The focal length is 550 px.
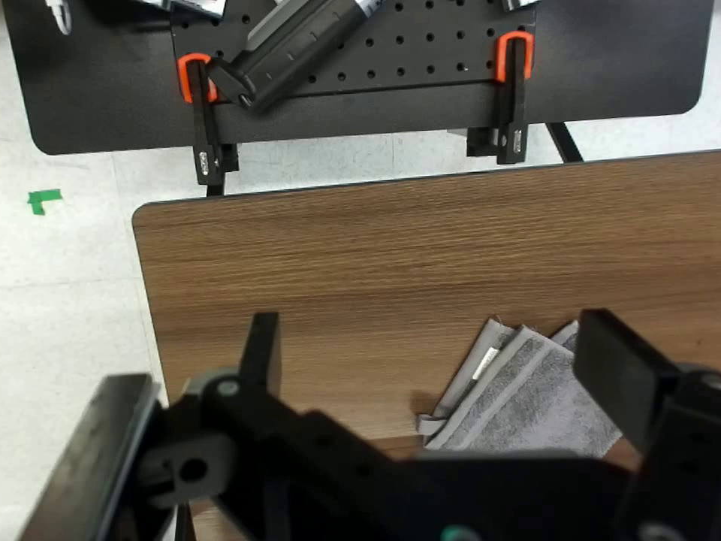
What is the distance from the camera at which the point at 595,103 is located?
0.513m

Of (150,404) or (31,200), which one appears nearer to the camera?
(150,404)

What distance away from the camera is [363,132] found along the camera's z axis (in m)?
0.504

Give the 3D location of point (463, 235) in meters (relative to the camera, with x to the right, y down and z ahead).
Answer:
(0.102, -0.035, 0.554)

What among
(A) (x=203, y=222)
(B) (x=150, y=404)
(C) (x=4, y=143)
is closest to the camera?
(B) (x=150, y=404)

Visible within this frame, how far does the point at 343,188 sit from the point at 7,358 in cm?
121.5

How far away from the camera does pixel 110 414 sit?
0.339 feet

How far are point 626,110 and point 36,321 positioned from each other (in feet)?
4.369

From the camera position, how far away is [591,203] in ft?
1.800

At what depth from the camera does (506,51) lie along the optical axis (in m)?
0.480

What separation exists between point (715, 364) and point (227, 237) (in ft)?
1.788

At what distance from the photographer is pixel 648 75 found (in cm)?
50.8

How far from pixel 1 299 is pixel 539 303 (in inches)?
49.69

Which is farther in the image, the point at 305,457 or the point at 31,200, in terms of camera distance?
the point at 31,200

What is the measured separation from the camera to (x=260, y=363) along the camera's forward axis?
128 millimetres

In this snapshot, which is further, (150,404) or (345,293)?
(345,293)

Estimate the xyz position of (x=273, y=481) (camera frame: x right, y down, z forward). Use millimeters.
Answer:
(-15, 37, 96)

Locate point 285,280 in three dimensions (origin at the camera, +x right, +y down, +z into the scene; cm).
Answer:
(-7.6, 1.0, 55.9)

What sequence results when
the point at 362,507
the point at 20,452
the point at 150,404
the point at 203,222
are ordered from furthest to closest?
the point at 20,452, the point at 203,222, the point at 150,404, the point at 362,507

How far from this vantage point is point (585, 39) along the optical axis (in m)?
0.495

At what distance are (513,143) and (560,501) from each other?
449 mm

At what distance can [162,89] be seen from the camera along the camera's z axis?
1.590 ft

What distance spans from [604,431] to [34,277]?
1.238 meters
